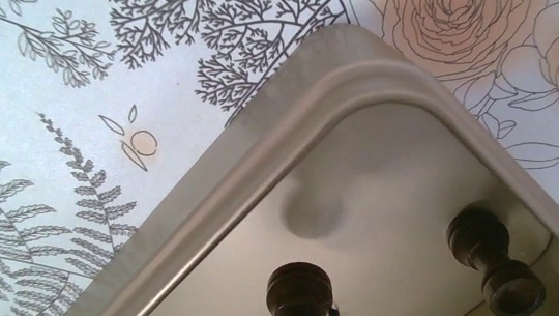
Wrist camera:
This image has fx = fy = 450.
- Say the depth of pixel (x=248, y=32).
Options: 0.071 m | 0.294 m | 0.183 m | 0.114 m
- 0.114 m
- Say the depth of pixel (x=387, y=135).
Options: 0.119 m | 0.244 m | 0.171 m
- 0.119 m
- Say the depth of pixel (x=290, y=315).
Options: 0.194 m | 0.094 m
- 0.094 m
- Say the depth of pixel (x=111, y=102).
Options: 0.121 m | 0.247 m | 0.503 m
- 0.121 m
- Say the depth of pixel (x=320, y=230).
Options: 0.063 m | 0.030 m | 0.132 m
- 0.132 m
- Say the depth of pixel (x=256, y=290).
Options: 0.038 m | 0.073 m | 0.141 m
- 0.141 m
